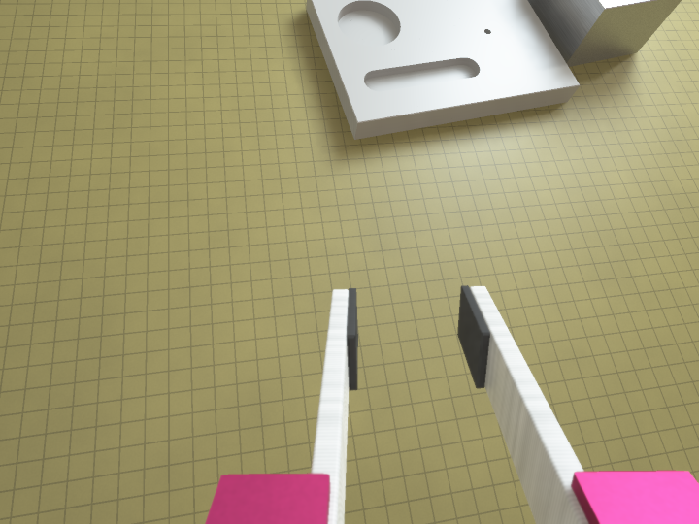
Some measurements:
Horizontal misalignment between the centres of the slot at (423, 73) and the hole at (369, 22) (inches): 2.2
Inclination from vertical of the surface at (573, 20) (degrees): 0
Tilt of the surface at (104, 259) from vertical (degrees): 90
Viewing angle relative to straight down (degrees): 24
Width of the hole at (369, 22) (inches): 1.8
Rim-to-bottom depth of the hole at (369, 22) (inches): 0.3
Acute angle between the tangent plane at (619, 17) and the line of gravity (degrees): 0
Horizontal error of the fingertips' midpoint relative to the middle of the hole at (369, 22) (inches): 9.7
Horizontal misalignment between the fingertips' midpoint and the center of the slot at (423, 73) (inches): 8.2
